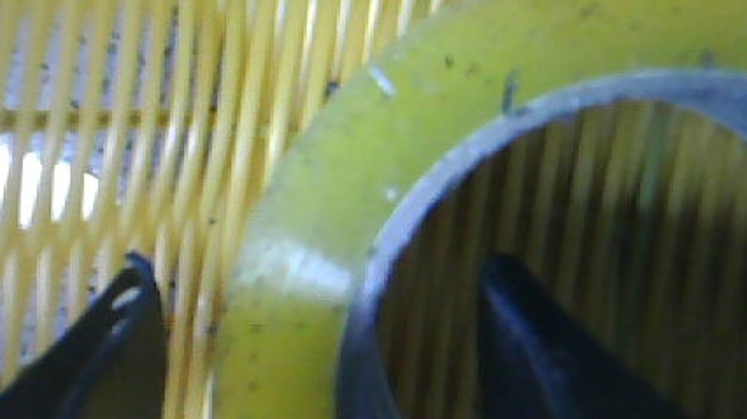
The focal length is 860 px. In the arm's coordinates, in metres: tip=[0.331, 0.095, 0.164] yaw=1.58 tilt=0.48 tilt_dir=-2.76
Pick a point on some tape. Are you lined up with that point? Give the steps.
Tape: pixel (737, 34)
Spot straight below the gripper: (315, 323)
Offset right in the image ≈ 0.052 m
Offset up in the image ≈ 0.036 m
Image right, in the arm's axes = (cos(yaw), sin(yaw)) = (cos(1.58), sin(1.58)) = (-0.009, 1.000)
Image up, in the arm's axes = (-sin(yaw), cos(yaw)) = (-1.000, -0.009)
Move = offset right × image right + offset up × image up = 0.052 × (-0.009, 1.000) + 0.036 × (-1.000, -0.009) = (-0.036, 0.052) m
Target = tip + move = (0.331, 0.095) + (-0.036, 0.052) = (0.295, 0.147) m
Length of the move = √((-0.036)² + 0.052²) = 0.063 m
Lined up (within 0.02 m)? 0.063 ≥ 0.02, so no
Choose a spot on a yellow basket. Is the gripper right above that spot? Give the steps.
Yellow basket: pixel (160, 69)
Spot straight below the gripper: (315, 323)
Offset right in the image ≈ -0.030 m
Offset up in the image ≈ 0.039 m
Image right, in the arm's axes = (cos(yaw), sin(yaw)) = (cos(1.58), sin(1.58)) = (-0.009, 1.000)
Image up, in the arm's axes = (-sin(yaw), cos(yaw)) = (-1.000, -0.009)
Move = offset right × image right + offset up × image up = -0.030 × (-0.009, 1.000) + 0.039 × (-1.000, -0.009) = (-0.039, -0.030) m
Target = tip + move = (0.331, 0.095) + (-0.039, -0.030) = (0.292, 0.065) m
Length of the move = √((-0.039)² + (-0.030)²) = 0.049 m
Lined up (within 0.02 m)? 0.049 ≥ 0.02, so no
